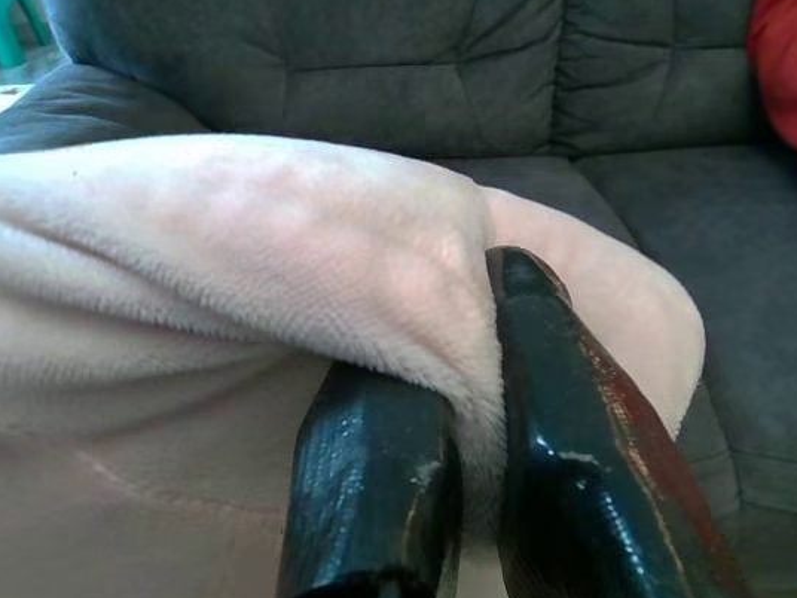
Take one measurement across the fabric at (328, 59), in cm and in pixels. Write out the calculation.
True size: about 65.6 cm
Edges: (73, 59), (553, 59)
Apparent size = 553 - 73 = 480 px
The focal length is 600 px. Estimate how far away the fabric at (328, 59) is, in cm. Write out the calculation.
Depth = focal length * true size / apparent size = 600 * 65.6 / 480 = 82.0 cm
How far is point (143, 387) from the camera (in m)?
0.08
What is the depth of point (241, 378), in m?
0.07
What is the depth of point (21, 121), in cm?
65.0
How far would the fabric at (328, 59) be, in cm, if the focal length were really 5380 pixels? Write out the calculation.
Depth = focal length * true size / apparent size = 5380 * 65.6 / 480 = 735.3 cm
